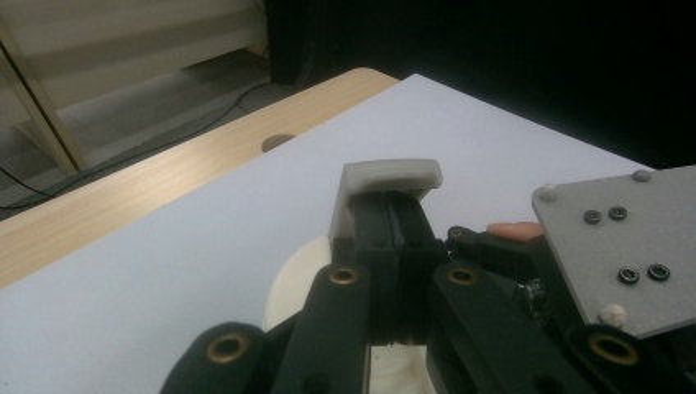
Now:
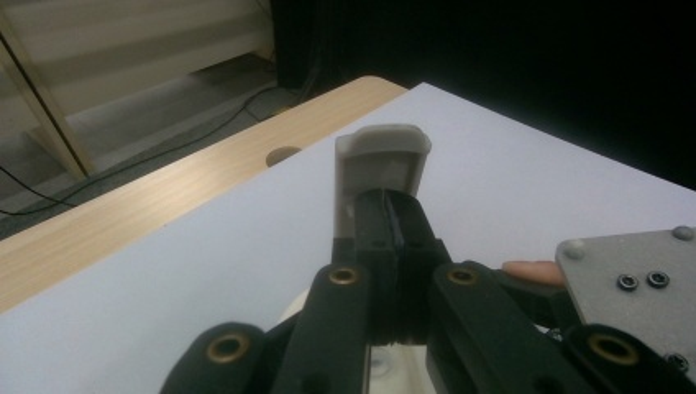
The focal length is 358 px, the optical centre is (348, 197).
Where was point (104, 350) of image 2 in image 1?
[105, 320]
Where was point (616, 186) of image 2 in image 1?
[599, 170]
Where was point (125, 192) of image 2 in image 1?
[122, 176]
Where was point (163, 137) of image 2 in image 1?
[155, 132]
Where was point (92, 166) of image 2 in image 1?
[84, 161]
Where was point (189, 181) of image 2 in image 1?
[186, 166]
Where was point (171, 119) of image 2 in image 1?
[164, 114]
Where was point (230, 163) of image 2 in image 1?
[226, 149]
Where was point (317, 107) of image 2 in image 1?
[311, 96]
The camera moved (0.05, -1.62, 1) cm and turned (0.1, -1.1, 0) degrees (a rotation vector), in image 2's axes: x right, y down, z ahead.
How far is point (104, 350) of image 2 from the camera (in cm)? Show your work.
Match in image 1: (105, 320)
Lens distortion: small
Without the rotation = (105, 320) rotated by (-0.1, 1.1, 0) degrees = (115, 319)
Shift in y = 319 − 350 = -31 px
Pixels from centre = 319 − 197 = 122 px
Depth = (focal length × move down − pixels from centre × move ahead) ÷ shift = (358 × (-1.62) − 122 × 1) ÷ (-31) = (-579.96 − 122) ÷ (-31) = -701.96 ÷ (-31) = 22.6 cm
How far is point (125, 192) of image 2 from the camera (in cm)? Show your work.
Match in image 1: (122, 176)
Lens distortion: small
Without the rotation = (122, 176) rotated by (-0.1, 1.1, 0) degrees = (132, 177)
Shift in y = 177 − 192 = -15 px
Pixels from centre = 177 − 197 = -20 px
Depth = (focal length × move down − pixels from centre × move ahead) ÷ shift = (358 × (-1.62) − (-20) × 1) ÷ (-15) = (-579.96 − (-20)) ÷ (-15) = -559.96 ÷ (-15) = 37.3 cm
